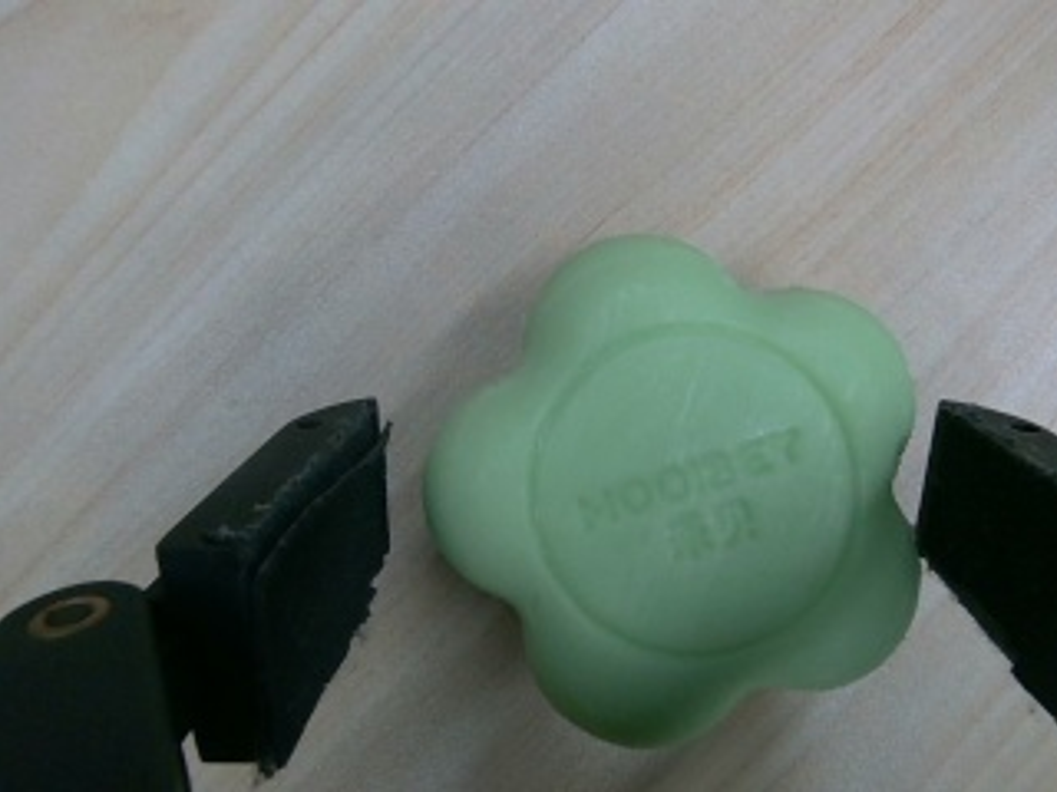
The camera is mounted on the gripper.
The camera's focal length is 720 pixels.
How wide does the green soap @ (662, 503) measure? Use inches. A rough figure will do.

Around 2 in

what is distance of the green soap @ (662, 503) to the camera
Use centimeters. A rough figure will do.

Around 8 cm

